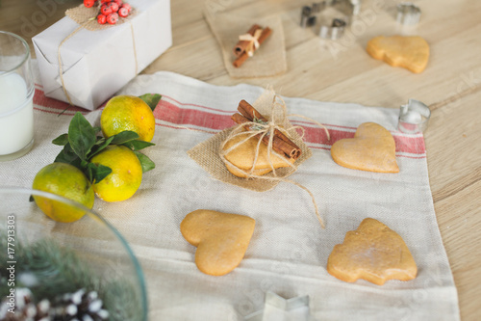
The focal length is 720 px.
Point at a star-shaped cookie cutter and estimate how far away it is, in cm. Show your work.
Position in the image: (282, 307)
Opposite edges: (244, 317), (308, 306)
Apparent size = √((308 - 244)² + (317 - 306)²) = 65 px
True size ≈ 5.1 cm
Distance from the camera = focal length × true size / apparent size = 720 × 5.1 / 65 = 56.5 cm
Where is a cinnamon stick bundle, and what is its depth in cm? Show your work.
Position in the image: (278, 135)
Opposite edges: (238, 107), (298, 157)
Apparent size = √((298 - 238)² + (157 - 107)²) = 78 px
True size ≈ 7.2 cm
Distance from the camera = focal length × true size / apparent size = 720 × 7.2 / 78 = 66.5 cm
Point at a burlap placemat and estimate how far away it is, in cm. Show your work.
Position in the image: (262, 56)
Opposite edges: (204, 13), (287, 68)
Apparent size = √((287 - 204)² + (68 - 13)²) = 100 px
True size ≈ 11.6 cm
Distance from the camera = focal length × true size / apparent size = 720 × 11.6 / 100 = 83.5 cm
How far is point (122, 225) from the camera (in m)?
0.62
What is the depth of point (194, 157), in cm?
67.3
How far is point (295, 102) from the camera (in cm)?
76.4
